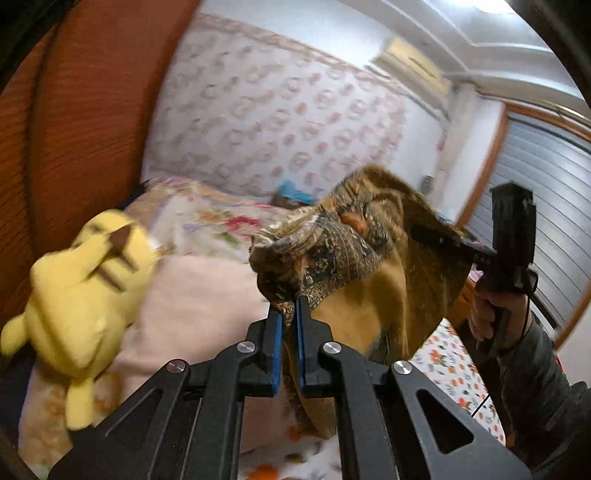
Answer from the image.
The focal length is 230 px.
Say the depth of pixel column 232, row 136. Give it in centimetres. Its depth is about 171.4 cm.
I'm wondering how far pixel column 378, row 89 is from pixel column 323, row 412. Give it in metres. Approximately 2.296 m.
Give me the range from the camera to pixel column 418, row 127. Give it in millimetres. Its depth is about 1834 mm.
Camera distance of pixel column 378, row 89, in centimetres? Pixel column 378, row 89 sits about 160.2 cm away.
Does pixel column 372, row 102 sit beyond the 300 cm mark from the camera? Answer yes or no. No.
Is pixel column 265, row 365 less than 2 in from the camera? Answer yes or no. No.
